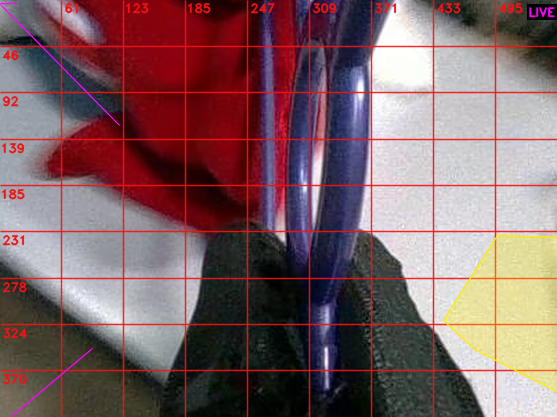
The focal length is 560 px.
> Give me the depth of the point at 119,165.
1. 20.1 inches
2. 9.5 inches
2
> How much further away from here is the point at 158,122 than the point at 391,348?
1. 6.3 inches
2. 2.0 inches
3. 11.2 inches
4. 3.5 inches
1
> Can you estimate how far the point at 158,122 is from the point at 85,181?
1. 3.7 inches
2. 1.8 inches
2
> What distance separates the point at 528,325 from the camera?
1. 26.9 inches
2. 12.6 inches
2
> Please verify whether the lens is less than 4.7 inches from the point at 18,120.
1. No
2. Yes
1
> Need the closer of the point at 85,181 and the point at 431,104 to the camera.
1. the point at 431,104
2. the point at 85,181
2
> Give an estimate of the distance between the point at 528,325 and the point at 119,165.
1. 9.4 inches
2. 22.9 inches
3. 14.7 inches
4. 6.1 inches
1
